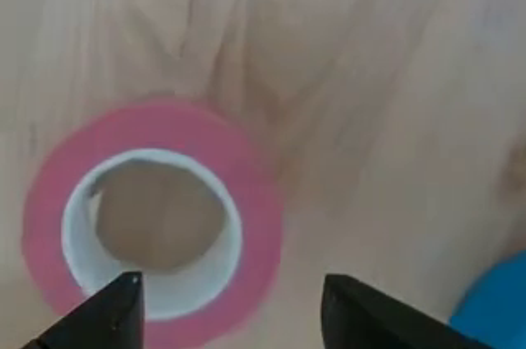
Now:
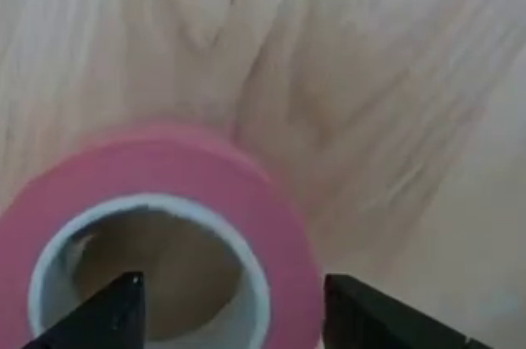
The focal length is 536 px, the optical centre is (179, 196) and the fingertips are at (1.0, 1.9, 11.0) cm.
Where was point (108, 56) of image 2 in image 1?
[102, 70]
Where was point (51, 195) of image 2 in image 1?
[69, 165]
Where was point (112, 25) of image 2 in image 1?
[104, 47]
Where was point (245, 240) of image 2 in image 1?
[221, 182]
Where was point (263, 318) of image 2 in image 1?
[237, 241]
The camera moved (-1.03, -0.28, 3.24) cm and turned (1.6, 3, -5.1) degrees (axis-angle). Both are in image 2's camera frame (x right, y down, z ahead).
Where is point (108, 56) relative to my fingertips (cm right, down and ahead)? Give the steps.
Match in image 1: (102, 70)
Lens distortion: small
Without the rotation = (102, 70) rotated by (-1.6, -3, 5.1) degrees = (85, 77)
Disparity in x = 85 - 108 = -23 px
Pixels from centre = 85 - 179 = -94 px
Depth = (focal length * move right - pixels from centre * move ahead) / disparity = (536 * (-1.03) - (-94) * 3.24) / (-23) = (-552.08 - (-304.56)) / (-23) = -247.52 / (-23) = 10.8 cm
Right of the camera = (x - centre x) * depth / focal length = (108 - 179) * 10.8 / 536 = -1.4 cm
Down from the camera = (y - centre y) * depth / focal length = (56 - 196) * 10.8 / 536 = -2.8 cm
Offset = (right, down, depth) - fingertips = (-1.4, -2.8, 10.8) - (1.0, 1.9, 11.0) = (-2.4, -4.7, -0.2) cm
Would closing now pinch that exact spot? no
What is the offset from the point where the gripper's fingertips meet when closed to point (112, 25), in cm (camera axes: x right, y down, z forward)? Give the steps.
Match in image 1: (104, 47)
Lens distortion: small
Without the rotation = (104, 47) rotated by (-1.6, -3, 5.1) degrees = (89, 55)
Disparity in y = 55 - 25 = 30 px
Pixels from centre = 55 - 196 = -141 px
Depth = (focal length * move down - pixels from centre * move ahead) / disparity = (536 * (-0.28) - (-141) * 3.24) / 30 = (-150.08 - (-456.84)) / 30 = 306.76 / 30 = 10.2 cm
Right of the camera = (x - centre x) * depth / focal length = (112 - 179) * 10.2 / 536 = -1.3 cm
Down from the camera = (y - centre y) * depth / focal length = (25 - 196) * 10.2 / 536 = -3.3 cm
Offset = (right, down, depth) - fingertips = (-1.3, -3.3, 10.2) - (1.0, 1.9, 11.0) = (-2.3, -5.2, -0.8) cm
Would closing now pinch that exact spot? no
